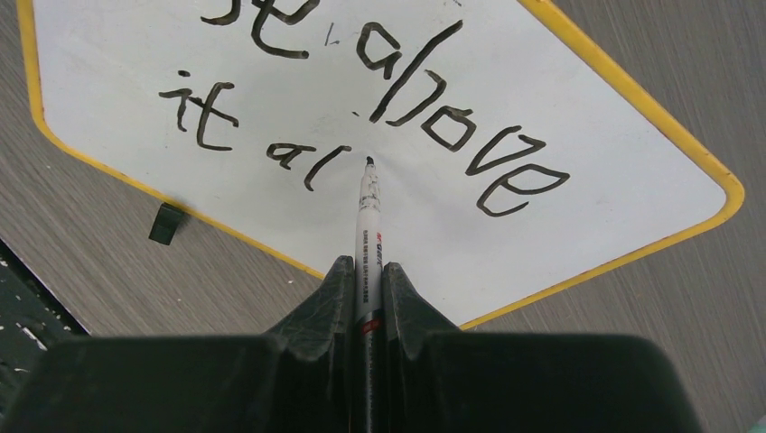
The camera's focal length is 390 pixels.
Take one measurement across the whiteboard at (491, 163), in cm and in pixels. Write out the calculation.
Actual size ~ 31.5 cm
Edge pixels: (89, 163), (718, 163)
Apparent size = 718 - 89 = 629 px
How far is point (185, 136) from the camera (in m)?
0.198
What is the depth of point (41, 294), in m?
0.248
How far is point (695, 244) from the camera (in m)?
0.427
